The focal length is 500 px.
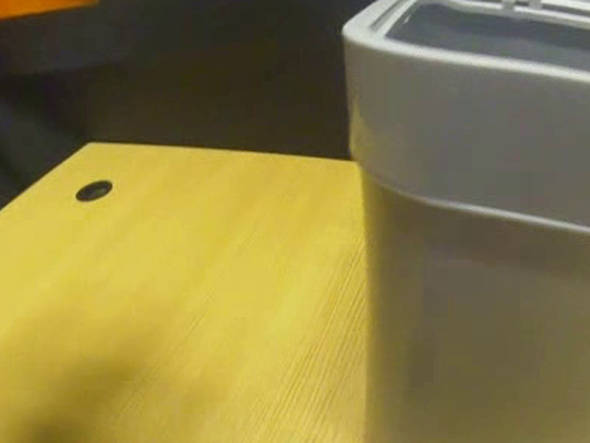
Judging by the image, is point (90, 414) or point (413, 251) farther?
point (90, 414)

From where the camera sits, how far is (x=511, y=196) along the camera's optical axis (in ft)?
0.490

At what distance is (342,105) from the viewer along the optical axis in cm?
57.8

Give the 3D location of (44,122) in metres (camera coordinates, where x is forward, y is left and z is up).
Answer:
(0.764, 0.413, 0.209)

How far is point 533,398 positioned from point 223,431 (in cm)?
21.2

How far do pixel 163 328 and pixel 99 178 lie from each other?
35.5 centimetres

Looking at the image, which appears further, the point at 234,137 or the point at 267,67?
the point at 234,137

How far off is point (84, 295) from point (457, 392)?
36.9cm

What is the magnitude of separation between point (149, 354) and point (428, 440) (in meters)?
0.239

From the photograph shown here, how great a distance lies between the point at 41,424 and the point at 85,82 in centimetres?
56.4

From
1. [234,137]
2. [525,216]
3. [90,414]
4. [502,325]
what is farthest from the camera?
[234,137]

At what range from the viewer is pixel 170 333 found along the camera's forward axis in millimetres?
399

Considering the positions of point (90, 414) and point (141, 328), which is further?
point (141, 328)

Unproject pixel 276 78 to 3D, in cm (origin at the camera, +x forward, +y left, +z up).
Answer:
(58.0, 1.6, 19.7)

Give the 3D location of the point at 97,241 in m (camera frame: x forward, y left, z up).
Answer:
(0.526, 0.218, -0.021)

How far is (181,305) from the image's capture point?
42.9 centimetres

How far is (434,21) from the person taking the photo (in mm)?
255

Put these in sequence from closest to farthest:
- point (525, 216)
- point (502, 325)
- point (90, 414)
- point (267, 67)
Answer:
point (525, 216) → point (502, 325) → point (90, 414) → point (267, 67)

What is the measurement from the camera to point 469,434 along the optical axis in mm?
223

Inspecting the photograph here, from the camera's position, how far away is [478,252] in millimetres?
166

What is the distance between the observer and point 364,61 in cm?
15.8

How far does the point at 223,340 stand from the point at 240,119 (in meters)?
0.365

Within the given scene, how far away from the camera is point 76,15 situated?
0.597 meters
